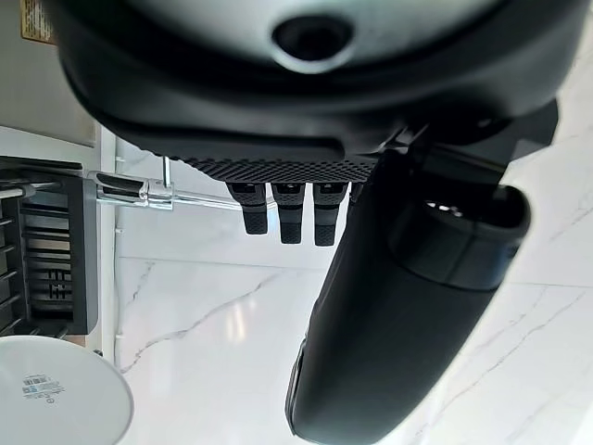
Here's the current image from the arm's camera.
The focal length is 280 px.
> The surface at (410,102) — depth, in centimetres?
Its depth is about 5.4 centimetres.
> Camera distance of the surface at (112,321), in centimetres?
The surface at (112,321) sits about 51.8 centimetres away.
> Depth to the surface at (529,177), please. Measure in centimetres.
The surface at (529,177) sits about 68.2 centimetres away.
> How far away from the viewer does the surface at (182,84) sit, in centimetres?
About 5.3 centimetres.
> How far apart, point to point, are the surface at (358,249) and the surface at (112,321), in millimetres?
Just about 608 millimetres.
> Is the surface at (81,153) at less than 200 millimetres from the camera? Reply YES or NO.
NO
